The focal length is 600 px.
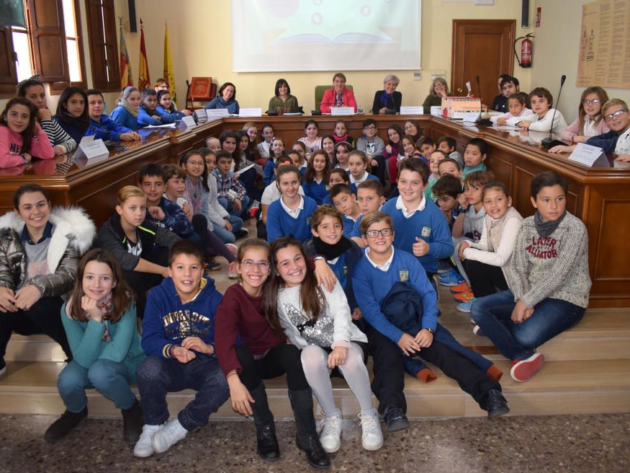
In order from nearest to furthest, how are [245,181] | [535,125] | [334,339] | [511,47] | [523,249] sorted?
[334,339], [523,249], [535,125], [245,181], [511,47]

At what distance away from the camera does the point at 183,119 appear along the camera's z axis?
5.64 metres

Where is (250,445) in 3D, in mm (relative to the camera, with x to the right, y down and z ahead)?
(-248, 799, 2286)

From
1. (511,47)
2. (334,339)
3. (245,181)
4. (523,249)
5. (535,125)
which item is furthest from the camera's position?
(511,47)

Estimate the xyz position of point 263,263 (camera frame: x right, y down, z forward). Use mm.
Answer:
(-195, 103, 2276)

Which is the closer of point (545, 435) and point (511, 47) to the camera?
point (545, 435)

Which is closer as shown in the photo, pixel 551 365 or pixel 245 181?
pixel 551 365

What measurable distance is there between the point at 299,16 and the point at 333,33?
574mm

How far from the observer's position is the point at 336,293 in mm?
2353

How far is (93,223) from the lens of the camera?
8.75 feet

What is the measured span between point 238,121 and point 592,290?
15.8 ft

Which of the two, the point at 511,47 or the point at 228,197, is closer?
the point at 228,197

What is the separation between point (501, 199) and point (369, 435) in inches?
54.8

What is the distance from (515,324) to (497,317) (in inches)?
3.3

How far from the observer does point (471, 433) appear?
7.58 ft

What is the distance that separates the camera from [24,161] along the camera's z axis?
3.01 metres

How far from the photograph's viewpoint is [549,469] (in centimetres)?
208

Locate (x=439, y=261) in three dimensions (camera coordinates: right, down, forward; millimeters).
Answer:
(765, 152, 3659)

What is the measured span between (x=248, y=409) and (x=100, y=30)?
23.7 ft

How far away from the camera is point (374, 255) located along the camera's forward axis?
2526 millimetres

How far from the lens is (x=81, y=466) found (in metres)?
2.16

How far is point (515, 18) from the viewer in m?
9.10

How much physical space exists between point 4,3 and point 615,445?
5.98m
